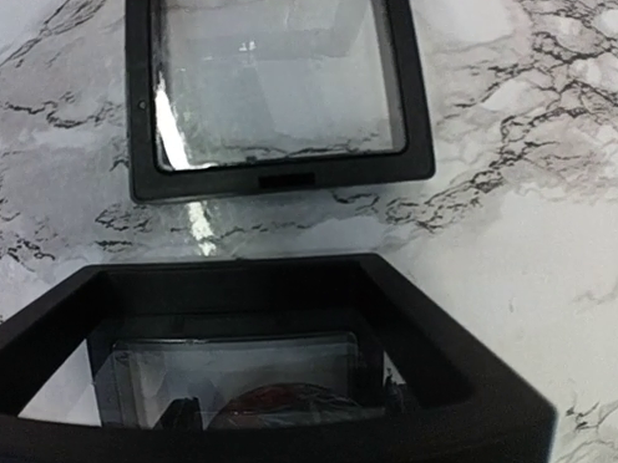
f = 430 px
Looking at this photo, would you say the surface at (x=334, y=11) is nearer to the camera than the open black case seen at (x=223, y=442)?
no
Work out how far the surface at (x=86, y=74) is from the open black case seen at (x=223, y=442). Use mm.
96 mm
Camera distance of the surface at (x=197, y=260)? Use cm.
10.1 cm
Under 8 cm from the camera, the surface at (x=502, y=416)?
yes
